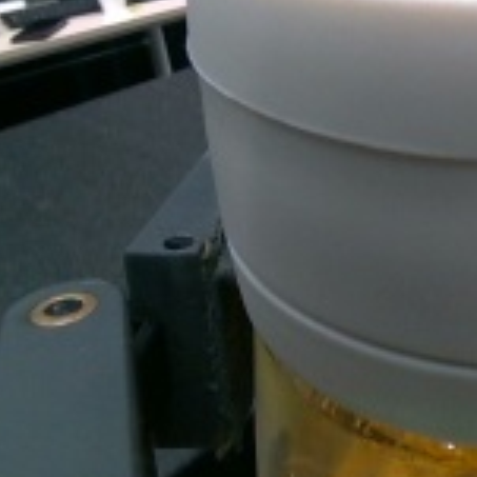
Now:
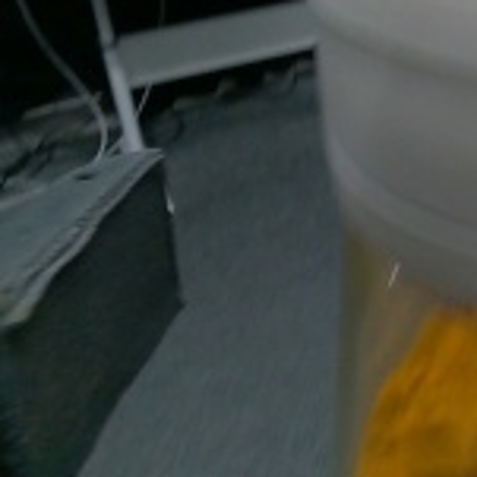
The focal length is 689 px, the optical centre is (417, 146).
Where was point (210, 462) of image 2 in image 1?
out of view
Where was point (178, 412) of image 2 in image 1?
out of view
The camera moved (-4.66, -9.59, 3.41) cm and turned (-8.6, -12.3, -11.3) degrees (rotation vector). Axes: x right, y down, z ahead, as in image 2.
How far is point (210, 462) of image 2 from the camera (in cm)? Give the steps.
Match in image 1: out of view, so can't triangulate
Depth ≈ 112.5 cm
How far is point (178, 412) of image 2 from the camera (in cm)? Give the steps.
Match in image 1: out of view, so can't triangulate
Depth ≈ 120.6 cm
